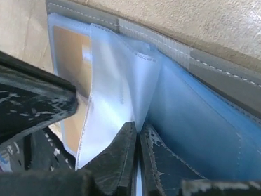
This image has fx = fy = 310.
Operator: Estimate the true distance between the surface at 159,163 and the surface at 119,142.
A) 2.2 in
B) 1.4 in
C) 0.9 in
Robot: C
Operator: Checking: how far is the pocket leaf at 116,73 from my camera right now?
A) 1.8 in
B) 1.1 in
C) 5.6 in
D) 3.2 in
Robot: C
Operator: What's the depth of the surface at 3,30 in this frame?
A) 4.7 in
B) 10.1 in
Robot: B
Operator: Now determine: the surface at 92,140 or the surface at 230,171, which is farther from the camera?
A) the surface at 230,171
B) the surface at 92,140
Robot: B
Operator: Estimate, in the real 3D scene, the distance from the pocket leaf at 116,73 to the surface at 230,171.
A) 5.1 in
B) 2.6 in
C) 9.9 in
D) 1.3 in
Robot: B
